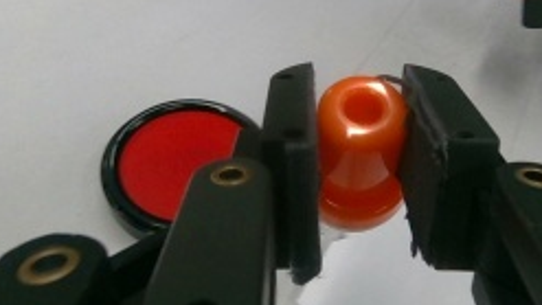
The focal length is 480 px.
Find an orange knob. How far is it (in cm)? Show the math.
Pixel: (360, 104)
Edges: (362, 77), (362, 229)
Apparent span = 229 - 77 = 152 px
True span: about 3.3 cm
Distance = focal length * true span / apparent span = 480 * 3.3 / 152 = 10.4 cm
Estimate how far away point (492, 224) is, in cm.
7.4
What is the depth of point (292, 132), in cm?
7.8
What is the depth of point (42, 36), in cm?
23.4
